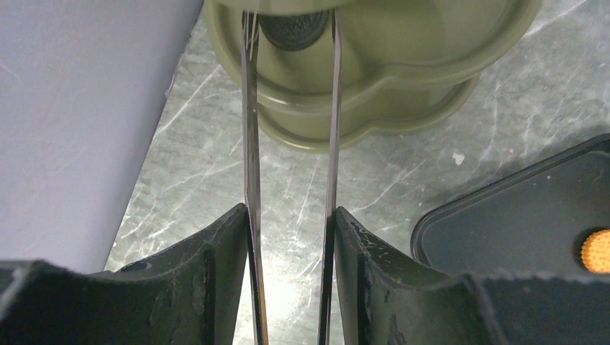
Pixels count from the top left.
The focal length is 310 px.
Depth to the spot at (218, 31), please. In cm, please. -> 20.3 centimeters
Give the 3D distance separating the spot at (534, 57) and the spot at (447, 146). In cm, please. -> 12.6 centimeters
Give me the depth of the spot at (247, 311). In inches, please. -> 13.5 inches
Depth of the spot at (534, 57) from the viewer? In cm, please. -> 31.6 centimeters
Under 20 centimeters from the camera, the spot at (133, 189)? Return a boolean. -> false
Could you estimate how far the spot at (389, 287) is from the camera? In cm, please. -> 5.8 centimeters
